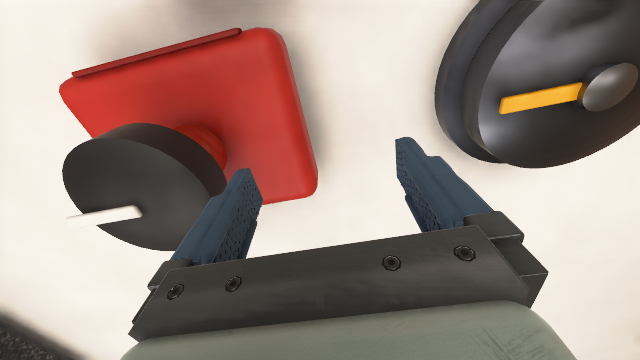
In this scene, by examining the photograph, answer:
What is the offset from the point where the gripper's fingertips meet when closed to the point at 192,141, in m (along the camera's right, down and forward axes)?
(-0.095, -0.022, 0.012)

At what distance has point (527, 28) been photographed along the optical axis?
17.6cm

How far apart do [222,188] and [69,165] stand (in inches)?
3.55

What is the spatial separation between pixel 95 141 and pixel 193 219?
0.073m

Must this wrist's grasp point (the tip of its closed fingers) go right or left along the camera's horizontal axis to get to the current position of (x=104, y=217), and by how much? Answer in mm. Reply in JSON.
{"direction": "left", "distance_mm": 151}

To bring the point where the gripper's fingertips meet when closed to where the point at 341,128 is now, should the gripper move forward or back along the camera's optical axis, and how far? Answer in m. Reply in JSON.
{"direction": "forward", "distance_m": 0.132}

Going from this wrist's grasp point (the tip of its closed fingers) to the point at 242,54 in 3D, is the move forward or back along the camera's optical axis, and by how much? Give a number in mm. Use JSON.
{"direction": "forward", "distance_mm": 36}

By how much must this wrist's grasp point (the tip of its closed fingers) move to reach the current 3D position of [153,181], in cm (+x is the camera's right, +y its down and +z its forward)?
(-10.9, 0.6, -0.7)

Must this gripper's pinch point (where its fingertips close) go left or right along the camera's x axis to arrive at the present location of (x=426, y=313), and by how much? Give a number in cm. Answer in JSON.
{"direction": "right", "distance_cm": 1.9}

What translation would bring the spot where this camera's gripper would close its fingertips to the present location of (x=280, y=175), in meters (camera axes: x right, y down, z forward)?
(-0.046, 0.001, 0.099)

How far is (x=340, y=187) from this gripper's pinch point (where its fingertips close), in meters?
0.182

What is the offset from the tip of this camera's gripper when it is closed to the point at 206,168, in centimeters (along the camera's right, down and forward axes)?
(-8.3, -0.3, 0.9)

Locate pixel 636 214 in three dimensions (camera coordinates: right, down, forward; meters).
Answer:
(0.494, 0.054, 0.357)

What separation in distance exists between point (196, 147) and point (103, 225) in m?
0.091

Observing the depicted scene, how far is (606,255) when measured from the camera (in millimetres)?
408

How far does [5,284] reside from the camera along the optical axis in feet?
1.527

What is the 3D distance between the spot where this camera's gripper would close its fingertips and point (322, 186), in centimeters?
17.9

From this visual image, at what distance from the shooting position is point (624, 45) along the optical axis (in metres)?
0.173

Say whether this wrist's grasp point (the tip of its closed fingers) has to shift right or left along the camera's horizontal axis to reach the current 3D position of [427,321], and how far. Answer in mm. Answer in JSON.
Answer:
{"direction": "right", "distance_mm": 19}

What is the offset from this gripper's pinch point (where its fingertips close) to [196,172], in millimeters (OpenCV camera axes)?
(-85, 1, -1)
